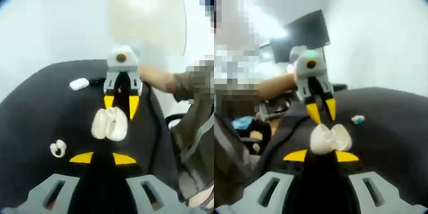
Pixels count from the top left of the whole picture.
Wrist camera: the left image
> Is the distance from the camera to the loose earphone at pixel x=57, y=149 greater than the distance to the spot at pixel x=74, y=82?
Nope
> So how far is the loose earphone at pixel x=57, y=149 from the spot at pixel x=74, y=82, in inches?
8.0 in
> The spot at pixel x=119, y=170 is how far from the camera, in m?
0.066 m
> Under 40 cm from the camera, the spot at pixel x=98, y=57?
Nope
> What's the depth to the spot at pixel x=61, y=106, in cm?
21.9 cm
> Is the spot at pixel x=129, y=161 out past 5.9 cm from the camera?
Yep
